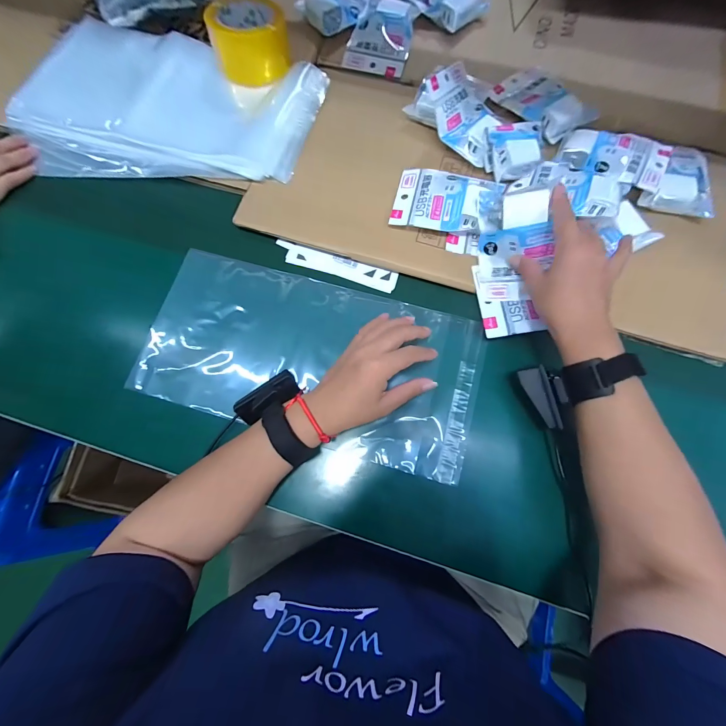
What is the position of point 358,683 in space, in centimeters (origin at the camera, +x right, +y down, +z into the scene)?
(-0.3, 21.6, 21.9)

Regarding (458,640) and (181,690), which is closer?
(181,690)

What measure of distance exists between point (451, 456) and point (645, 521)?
166 millimetres

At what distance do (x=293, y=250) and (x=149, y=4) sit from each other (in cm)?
46.4

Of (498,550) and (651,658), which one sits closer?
(651,658)

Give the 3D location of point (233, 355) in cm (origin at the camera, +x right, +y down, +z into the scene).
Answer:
(-16.3, -1.0, 40.7)

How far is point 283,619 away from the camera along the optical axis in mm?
238

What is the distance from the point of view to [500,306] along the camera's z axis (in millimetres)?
391

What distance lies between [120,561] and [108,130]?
565 millimetres

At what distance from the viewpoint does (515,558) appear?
13.26 inches

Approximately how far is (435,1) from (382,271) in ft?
1.51

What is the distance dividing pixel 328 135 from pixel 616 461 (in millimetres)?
583

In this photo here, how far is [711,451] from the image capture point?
37.4 cm

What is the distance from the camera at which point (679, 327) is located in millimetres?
421

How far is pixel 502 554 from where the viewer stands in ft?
1.12

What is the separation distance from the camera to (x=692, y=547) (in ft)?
0.78

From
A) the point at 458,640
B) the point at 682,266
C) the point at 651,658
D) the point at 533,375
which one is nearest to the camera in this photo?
the point at 651,658

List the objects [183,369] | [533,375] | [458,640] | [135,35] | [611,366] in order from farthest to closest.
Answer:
[135,35]
[183,369]
[533,375]
[611,366]
[458,640]

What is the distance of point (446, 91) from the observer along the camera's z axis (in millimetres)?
431

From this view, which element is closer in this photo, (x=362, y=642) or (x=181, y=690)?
(x=181, y=690)

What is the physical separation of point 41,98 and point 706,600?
2.962 ft

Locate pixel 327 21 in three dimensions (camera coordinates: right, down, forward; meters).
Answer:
(-0.056, -0.539, 0.512)

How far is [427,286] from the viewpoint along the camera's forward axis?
422 mm
